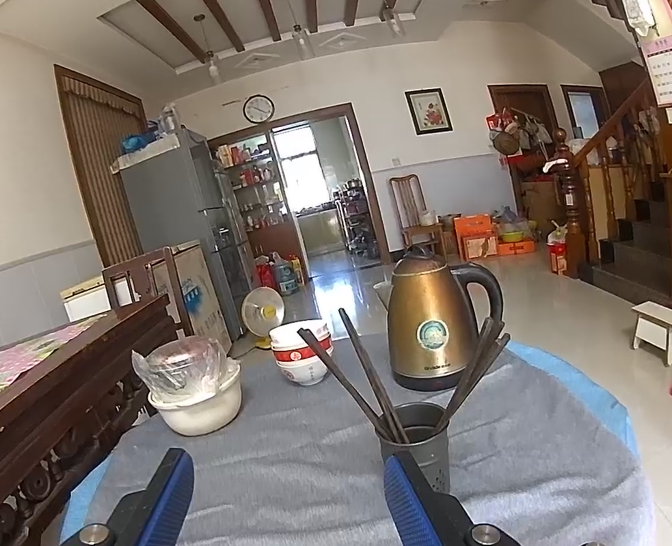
<question>Can you tell me whether the surface at column 247, row 463 or the surface at column 603, row 251 is closer to the camera?</question>
<answer>The surface at column 247, row 463</answer>
<question>Point to a brass-coloured kettle.</question>
<answer>column 434, row 319</answer>
<question>the depth at the surface at column 74, row 69?</question>
<answer>Approx. 2.41 metres</answer>
